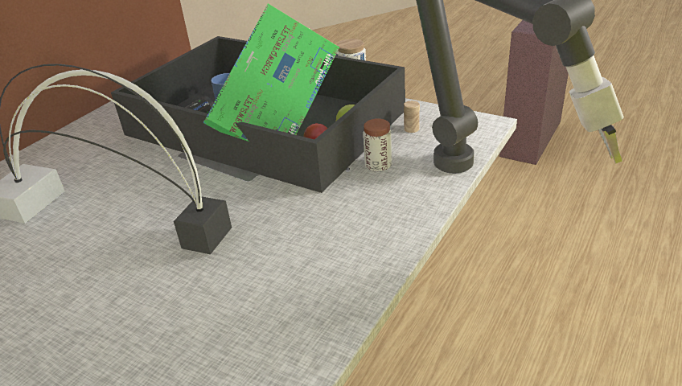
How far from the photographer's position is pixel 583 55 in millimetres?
926

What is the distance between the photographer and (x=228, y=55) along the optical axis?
172.5 centimetres

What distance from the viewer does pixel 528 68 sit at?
231.1 cm

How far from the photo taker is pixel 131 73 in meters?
1.733

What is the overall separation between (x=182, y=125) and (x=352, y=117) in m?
0.400

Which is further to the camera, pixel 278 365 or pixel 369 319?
pixel 369 319

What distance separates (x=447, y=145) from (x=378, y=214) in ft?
0.706

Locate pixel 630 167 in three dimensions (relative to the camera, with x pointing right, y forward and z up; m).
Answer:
(1.197, 2.460, 0.105)

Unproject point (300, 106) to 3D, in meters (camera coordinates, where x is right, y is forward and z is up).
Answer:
(-0.090, 1.323, 0.193)

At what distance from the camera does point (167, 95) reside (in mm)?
1596

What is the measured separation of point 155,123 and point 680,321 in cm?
160.8

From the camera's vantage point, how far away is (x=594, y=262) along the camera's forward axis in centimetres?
201.8

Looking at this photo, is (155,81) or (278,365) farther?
(155,81)

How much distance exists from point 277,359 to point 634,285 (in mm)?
1460

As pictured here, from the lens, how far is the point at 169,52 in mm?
1839

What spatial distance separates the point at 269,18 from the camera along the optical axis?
131.6 centimetres

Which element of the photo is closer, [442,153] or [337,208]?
[337,208]
